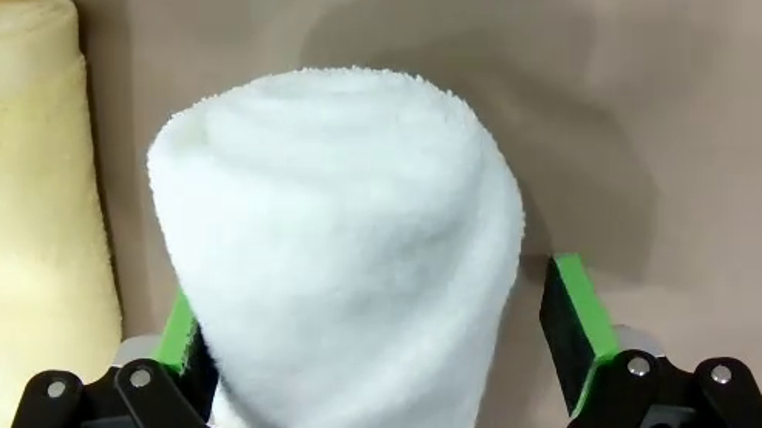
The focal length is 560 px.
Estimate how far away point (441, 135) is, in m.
0.104
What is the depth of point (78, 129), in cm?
19.8
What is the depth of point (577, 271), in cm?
12.6
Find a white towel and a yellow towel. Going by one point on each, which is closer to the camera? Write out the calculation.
White towel: pixel (342, 246), depth ≈ 9.3 cm
Yellow towel: pixel (10, 170), depth ≈ 17.2 cm
Depths: 9.3 < 17.2
Closer: white towel
